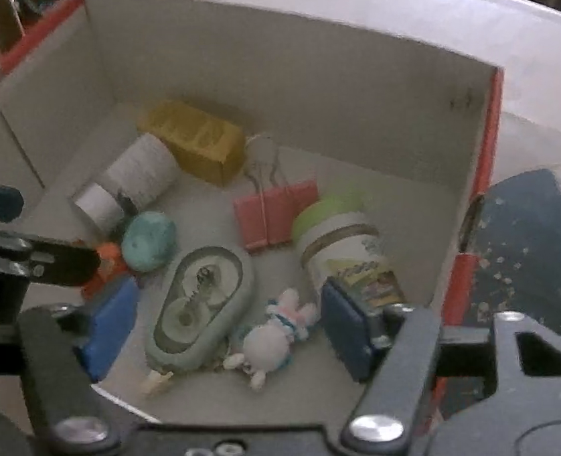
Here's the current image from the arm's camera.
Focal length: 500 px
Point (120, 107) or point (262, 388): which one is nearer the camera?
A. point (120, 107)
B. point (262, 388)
B
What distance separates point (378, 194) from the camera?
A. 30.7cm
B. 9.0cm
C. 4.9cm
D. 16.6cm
A
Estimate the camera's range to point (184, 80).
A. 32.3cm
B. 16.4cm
A
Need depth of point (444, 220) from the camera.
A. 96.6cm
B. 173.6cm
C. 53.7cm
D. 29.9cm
D
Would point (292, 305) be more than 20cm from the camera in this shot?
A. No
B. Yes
B
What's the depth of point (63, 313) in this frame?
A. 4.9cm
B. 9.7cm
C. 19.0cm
B
